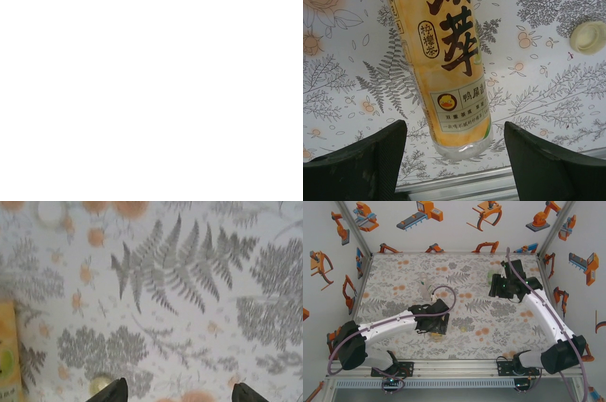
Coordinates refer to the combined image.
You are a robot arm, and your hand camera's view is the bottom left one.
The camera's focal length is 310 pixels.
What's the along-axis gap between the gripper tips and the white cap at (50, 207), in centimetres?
About 25.5 cm.
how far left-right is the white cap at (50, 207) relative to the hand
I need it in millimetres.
146 mm to the left.
